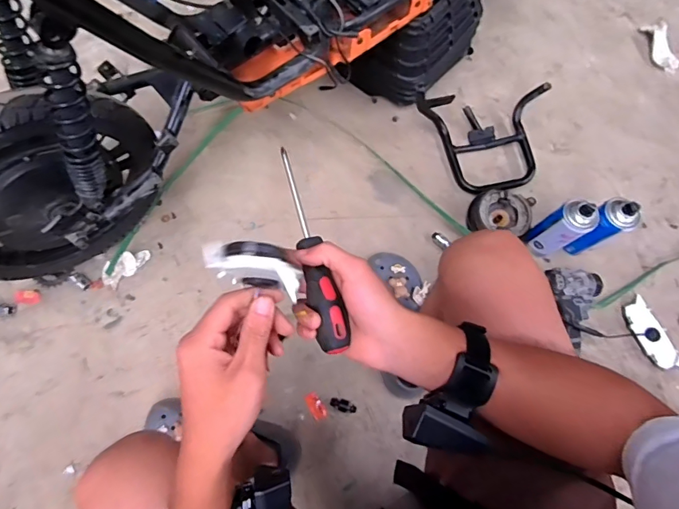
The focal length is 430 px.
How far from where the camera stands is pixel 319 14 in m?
0.76

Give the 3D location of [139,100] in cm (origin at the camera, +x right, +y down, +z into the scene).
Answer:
(-46.5, -35.8, 97.8)

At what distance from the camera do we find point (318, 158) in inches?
37.66

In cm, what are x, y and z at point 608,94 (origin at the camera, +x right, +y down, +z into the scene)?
(63.4, -38.0, 107.7)

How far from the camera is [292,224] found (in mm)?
916

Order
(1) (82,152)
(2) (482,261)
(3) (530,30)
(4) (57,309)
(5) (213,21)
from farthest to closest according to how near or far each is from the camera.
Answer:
(3) (530,30) > (4) (57,309) > (5) (213,21) > (1) (82,152) > (2) (482,261)

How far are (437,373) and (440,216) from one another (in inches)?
23.85

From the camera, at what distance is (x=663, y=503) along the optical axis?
29.8cm

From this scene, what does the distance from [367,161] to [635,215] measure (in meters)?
0.50

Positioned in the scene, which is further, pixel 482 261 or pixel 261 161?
pixel 261 161

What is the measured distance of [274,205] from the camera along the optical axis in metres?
0.93

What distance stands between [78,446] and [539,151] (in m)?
1.12

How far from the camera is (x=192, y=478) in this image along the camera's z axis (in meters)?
0.30

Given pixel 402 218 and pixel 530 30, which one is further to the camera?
pixel 530 30

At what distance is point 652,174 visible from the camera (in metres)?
1.00

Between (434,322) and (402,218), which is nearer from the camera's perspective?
(434,322)

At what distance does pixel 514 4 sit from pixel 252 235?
2.945ft

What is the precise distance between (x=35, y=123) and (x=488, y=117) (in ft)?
2.92

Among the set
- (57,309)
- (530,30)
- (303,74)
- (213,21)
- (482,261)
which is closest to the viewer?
(482,261)

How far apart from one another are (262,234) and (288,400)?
1.092 ft

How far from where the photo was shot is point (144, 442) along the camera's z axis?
0.38 m

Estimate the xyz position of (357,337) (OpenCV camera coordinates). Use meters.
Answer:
(0.015, 0.073, 0.384)

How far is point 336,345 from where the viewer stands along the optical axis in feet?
1.25
